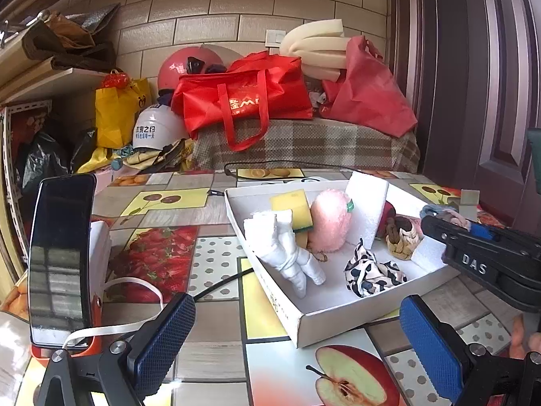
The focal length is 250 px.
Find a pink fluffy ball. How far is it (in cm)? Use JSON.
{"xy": [333, 224], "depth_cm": 26.2}
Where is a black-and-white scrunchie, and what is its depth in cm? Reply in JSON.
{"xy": [371, 274], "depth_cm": 20.1}
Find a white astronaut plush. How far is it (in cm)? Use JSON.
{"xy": [284, 248], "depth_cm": 20.1}
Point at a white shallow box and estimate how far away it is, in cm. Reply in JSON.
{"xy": [333, 320], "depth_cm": 16.9}
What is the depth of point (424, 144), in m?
0.752
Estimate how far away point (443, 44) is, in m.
0.570
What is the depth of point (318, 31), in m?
0.586
